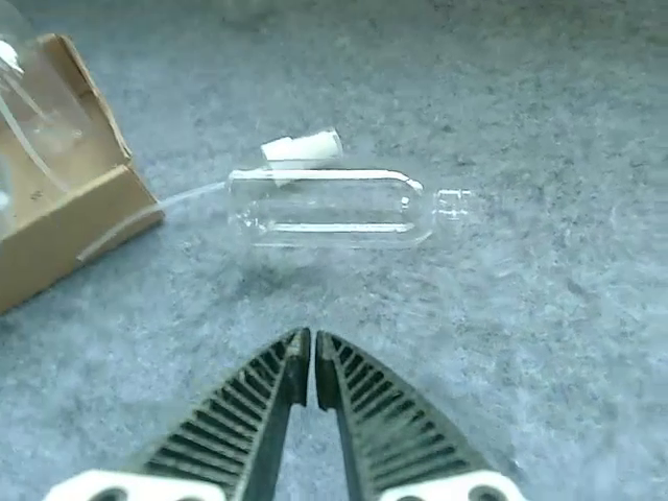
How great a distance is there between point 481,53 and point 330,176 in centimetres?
13.2

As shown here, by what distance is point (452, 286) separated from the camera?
0.21m

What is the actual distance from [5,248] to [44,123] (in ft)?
0.41

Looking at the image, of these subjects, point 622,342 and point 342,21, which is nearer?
point 622,342

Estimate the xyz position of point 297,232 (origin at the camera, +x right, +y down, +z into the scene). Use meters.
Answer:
(-0.025, -0.010, 0.240)

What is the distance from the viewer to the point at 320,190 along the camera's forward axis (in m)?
0.25

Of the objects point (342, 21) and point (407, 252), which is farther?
point (342, 21)

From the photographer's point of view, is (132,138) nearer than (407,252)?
No

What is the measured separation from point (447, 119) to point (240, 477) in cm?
23.5

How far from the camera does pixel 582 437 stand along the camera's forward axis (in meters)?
0.17

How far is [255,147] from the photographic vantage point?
0.28 meters

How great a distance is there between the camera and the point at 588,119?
257mm

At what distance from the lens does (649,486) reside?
0.526 ft

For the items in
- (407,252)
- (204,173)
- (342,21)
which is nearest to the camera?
(407,252)

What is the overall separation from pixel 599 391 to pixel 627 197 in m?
0.10

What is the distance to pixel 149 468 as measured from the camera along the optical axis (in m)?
0.08

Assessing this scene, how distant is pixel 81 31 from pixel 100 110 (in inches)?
4.52

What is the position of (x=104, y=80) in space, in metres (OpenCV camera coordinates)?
(-0.170, -0.120, 0.333)

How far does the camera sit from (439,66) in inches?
11.65

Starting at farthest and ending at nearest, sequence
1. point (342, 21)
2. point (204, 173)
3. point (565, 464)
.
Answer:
point (342, 21) > point (204, 173) > point (565, 464)

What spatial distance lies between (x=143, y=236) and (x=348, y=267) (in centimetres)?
11.4

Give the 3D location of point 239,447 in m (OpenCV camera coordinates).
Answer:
(-0.019, 0.035, 0.085)

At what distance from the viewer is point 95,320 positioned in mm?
228
